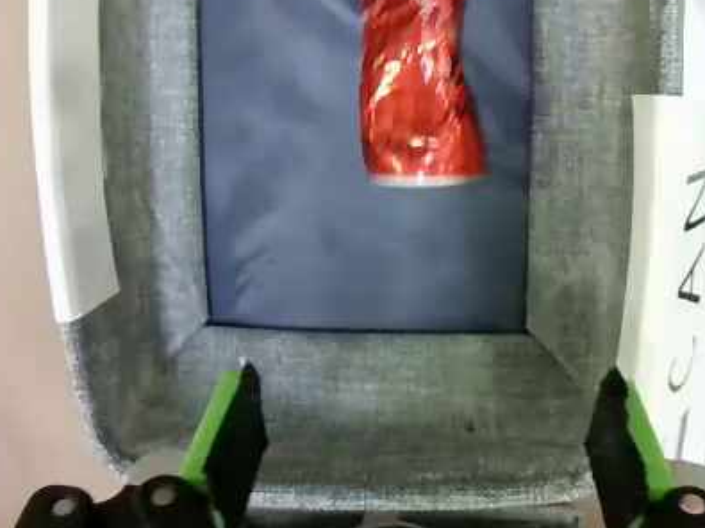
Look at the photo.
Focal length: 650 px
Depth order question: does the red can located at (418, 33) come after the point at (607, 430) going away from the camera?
Yes
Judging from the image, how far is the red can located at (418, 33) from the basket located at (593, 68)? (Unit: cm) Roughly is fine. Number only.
8
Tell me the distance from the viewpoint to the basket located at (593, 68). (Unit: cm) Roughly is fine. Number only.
26
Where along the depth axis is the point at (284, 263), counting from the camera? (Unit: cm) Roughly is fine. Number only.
32
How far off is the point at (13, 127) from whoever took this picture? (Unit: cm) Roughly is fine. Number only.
32
